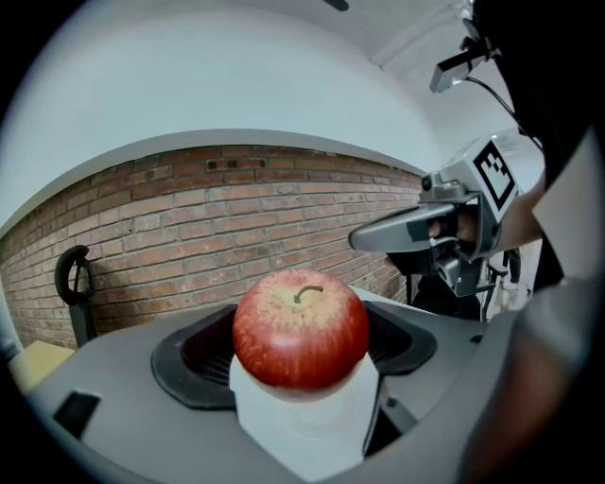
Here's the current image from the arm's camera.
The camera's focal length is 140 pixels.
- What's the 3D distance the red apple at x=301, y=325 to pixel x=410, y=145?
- ~151.6 cm
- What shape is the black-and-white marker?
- The marker is square.
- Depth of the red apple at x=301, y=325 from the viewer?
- It's roughly 5.2 cm from the lens.
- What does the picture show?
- A wide-angle view shows a red apple close to the camera, with a brick wall behind it and a grey gripper-like device on the right.
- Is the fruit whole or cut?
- The fruit looks whole, with its stem still on.
